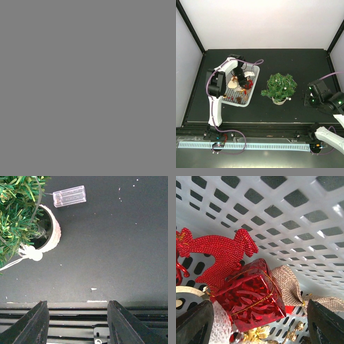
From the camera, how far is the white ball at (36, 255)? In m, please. 0.182 m.
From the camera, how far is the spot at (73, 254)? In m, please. 0.328 m.
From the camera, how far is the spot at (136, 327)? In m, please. 0.059 m.
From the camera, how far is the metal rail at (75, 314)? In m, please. 0.339 m.
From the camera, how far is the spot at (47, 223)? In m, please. 0.336 m.
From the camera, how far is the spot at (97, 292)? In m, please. 0.319 m.
